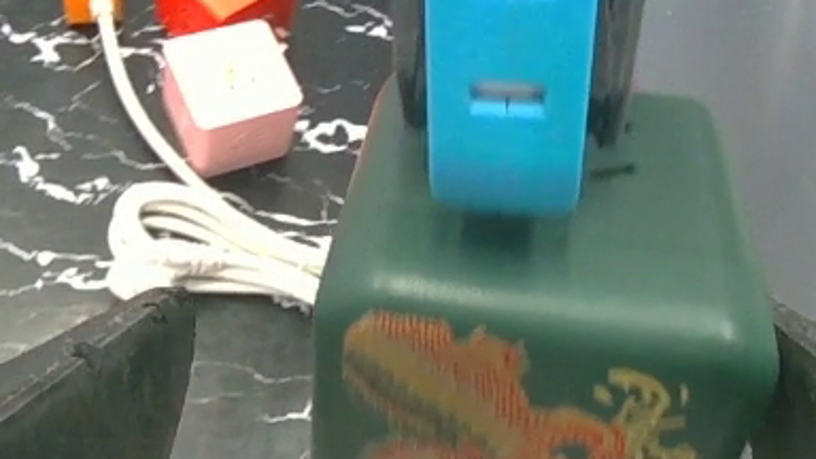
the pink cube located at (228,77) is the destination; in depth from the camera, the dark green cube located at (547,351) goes farther
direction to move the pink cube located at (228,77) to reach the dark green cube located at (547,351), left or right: right
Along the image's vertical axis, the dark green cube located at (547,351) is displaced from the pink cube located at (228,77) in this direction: down.
